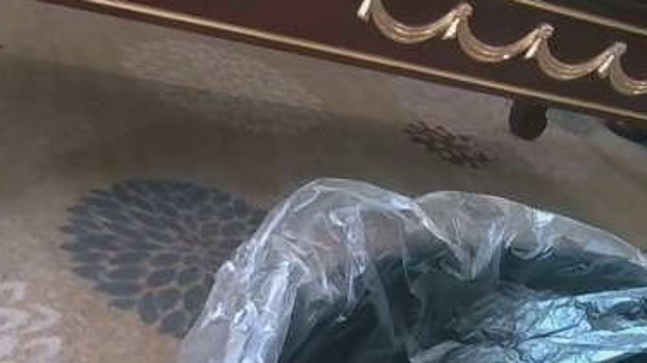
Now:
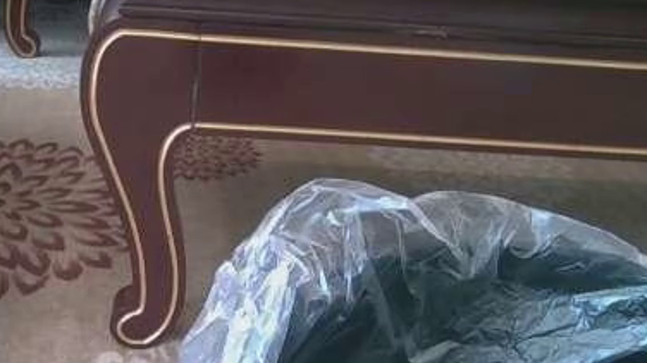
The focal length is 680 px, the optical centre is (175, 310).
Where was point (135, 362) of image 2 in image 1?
out of view
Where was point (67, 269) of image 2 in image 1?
out of view
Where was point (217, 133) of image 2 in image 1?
out of view
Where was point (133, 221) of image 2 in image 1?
out of view
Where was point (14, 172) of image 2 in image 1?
out of view
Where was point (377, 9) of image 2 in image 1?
out of view
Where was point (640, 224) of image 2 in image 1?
[371, 157]
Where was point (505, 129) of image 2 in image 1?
[204, 5]
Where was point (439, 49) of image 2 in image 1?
out of view
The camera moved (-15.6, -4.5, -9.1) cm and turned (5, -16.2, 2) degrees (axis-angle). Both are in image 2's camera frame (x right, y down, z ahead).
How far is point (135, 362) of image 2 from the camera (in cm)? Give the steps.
In image 1: out of view, so can't triangulate
Estimated depth ≈ 89.1 cm
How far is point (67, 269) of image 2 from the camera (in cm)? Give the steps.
In image 1: out of view, so can't triangulate
Estimated depth ≈ 106.1 cm
